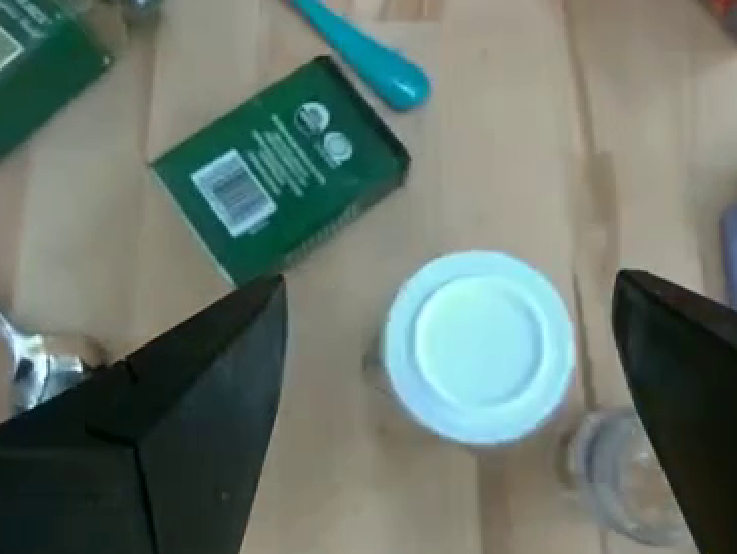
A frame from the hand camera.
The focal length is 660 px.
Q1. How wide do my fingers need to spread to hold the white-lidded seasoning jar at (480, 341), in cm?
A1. 4.6 cm.

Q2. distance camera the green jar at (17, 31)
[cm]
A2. 24.0 cm.

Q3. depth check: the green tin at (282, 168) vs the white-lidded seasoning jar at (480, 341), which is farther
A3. The green tin.

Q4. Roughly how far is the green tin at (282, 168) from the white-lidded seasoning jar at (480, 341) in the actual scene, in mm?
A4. 118 mm.

